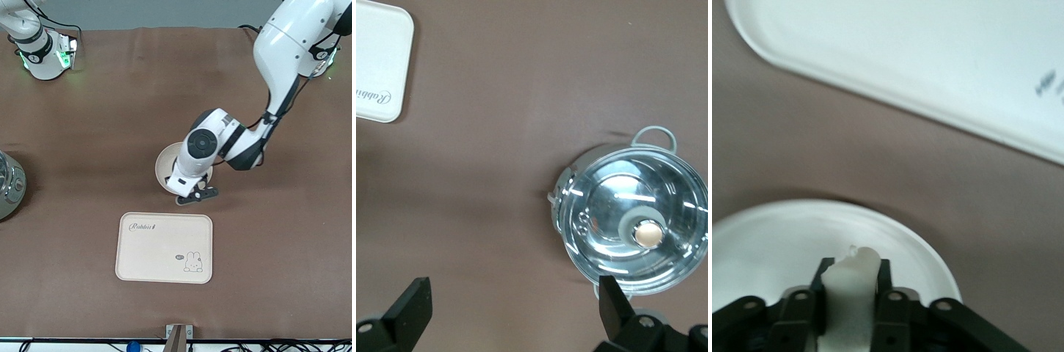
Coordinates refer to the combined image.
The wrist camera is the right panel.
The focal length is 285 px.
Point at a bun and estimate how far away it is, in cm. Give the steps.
Location: (852, 290)
Opposite edges: (826, 298), (874, 301)
Apparent size = sqrt((874 - 826)**2 + (301 - 298)**2) = 48 px
True size ~ 2.1 cm
Depth = focal length * true size / apparent size = 285 * 2.1 / 48 = 12.5 cm
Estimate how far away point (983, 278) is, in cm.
21.2
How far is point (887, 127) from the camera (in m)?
0.179
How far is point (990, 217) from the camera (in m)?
0.201
